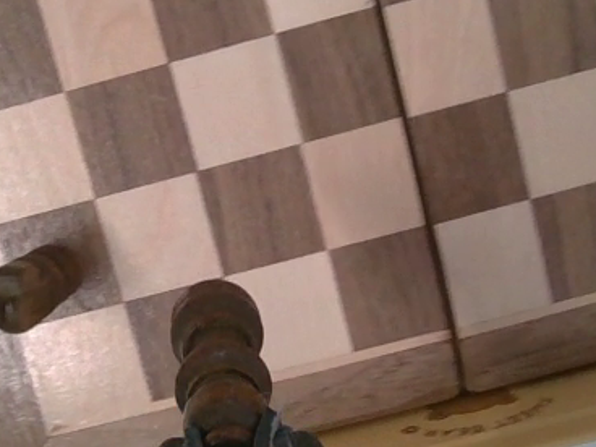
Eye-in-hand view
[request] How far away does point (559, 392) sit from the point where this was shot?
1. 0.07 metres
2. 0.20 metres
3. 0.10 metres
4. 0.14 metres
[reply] 2. 0.20 metres
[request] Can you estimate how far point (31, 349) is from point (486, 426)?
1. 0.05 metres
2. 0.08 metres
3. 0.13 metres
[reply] 3. 0.13 metres
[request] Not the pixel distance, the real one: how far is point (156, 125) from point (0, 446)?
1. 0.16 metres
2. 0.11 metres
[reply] 2. 0.11 metres
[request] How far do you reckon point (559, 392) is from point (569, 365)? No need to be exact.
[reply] 0.01 metres.
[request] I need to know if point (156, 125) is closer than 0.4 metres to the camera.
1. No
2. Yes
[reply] 2. Yes
